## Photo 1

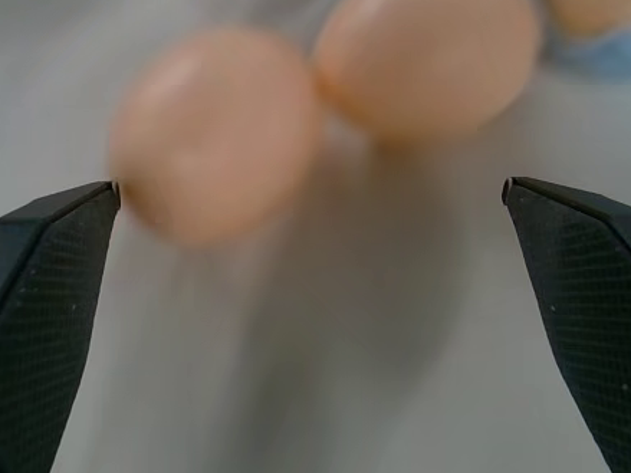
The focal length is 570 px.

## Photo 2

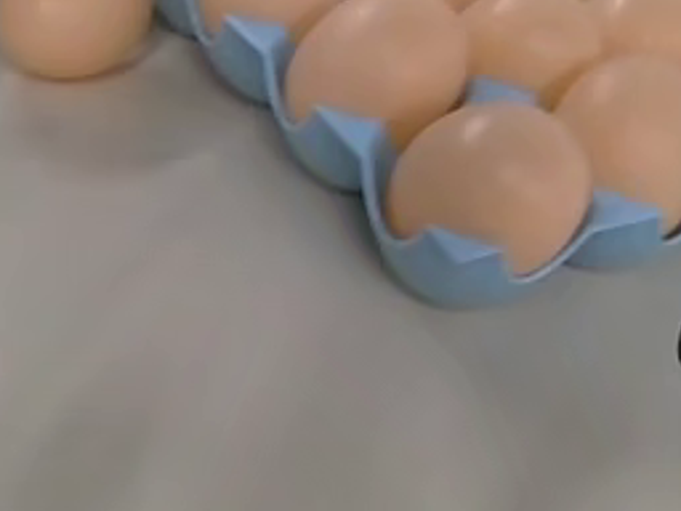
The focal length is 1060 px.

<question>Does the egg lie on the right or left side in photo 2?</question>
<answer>right</answer>
